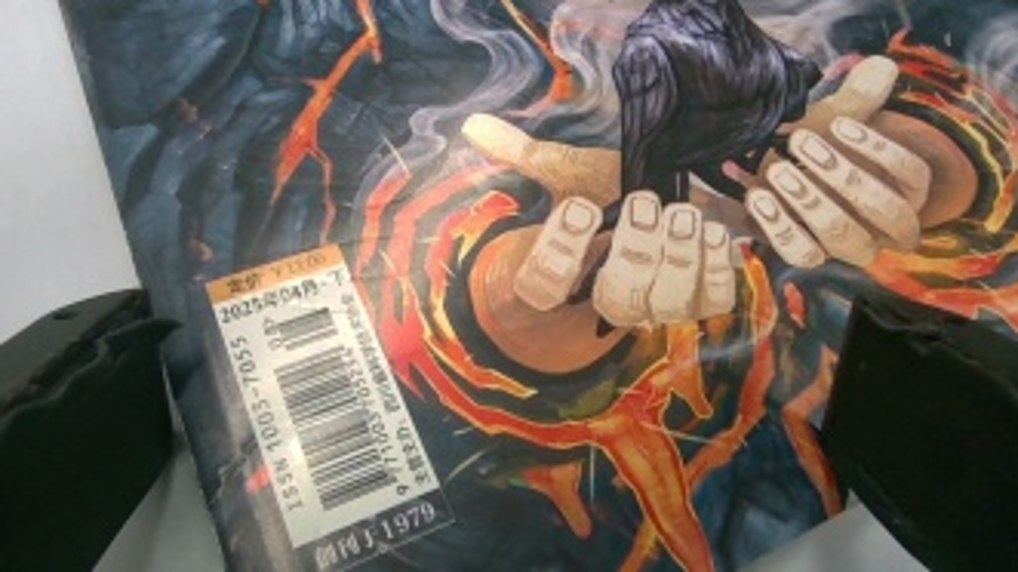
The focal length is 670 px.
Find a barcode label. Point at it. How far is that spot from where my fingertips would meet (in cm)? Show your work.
Where the fingertips would meet: at (515, 361), depth ≈ 11.2 cm
Barcode label: at (352, 481), depth ≈ 8.7 cm
Ahead = object depth - fingertip depth = 8.7 - 11.2 = -2.5 cm
Right of the fingertips ≈ -2.4 cm
Down from the fingertips ≈ 1.4 cm
Total distance = √(ahead² + right² + down²) = √((-2.5)² + (-2.4)² + 1.4²) = 3.7 cm
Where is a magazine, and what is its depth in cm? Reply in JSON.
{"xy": [524, 189], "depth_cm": 10.7}
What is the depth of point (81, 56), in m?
0.114
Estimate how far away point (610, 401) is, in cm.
9.6
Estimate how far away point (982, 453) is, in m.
0.068
